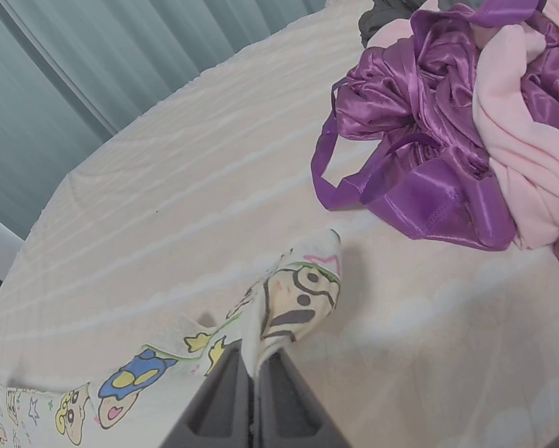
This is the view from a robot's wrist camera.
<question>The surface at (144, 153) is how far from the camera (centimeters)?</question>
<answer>approx. 52.4 centimeters</answer>
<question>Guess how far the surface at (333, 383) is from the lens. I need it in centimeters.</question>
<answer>approx. 12.7 centimeters</answer>
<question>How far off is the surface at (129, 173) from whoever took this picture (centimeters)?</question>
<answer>approx. 48.8 centimeters</answer>
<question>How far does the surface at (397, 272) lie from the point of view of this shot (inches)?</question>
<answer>approx. 6.0 inches</answer>
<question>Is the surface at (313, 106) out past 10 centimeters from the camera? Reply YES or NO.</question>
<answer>YES</answer>
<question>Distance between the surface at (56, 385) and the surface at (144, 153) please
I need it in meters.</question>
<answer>approx. 0.493 meters</answer>
